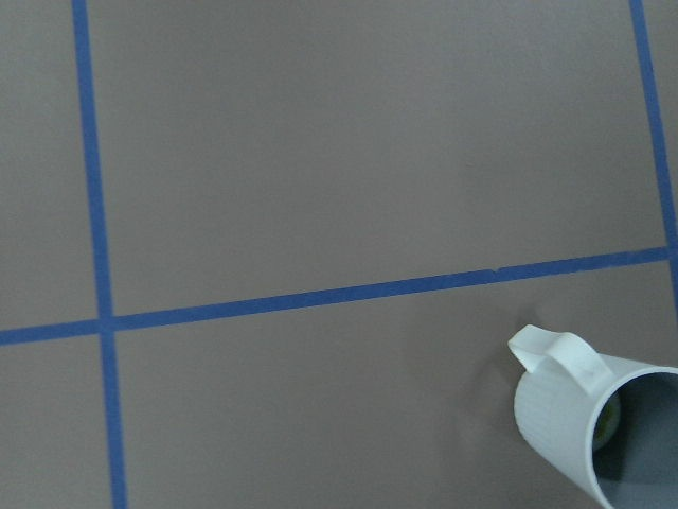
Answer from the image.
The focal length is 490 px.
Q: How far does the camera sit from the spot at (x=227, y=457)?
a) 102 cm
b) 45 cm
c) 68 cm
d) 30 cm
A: d) 30 cm
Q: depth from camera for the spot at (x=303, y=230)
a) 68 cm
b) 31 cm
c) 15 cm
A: b) 31 cm
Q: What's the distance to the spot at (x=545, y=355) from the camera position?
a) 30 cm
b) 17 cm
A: a) 30 cm
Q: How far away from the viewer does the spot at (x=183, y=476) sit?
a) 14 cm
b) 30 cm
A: b) 30 cm
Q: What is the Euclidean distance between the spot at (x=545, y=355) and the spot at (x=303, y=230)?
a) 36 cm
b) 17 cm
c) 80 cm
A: b) 17 cm
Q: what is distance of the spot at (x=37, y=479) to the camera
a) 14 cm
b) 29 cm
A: b) 29 cm
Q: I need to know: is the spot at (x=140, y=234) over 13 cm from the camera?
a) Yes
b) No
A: a) Yes
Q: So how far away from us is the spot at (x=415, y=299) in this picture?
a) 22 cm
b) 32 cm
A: b) 32 cm
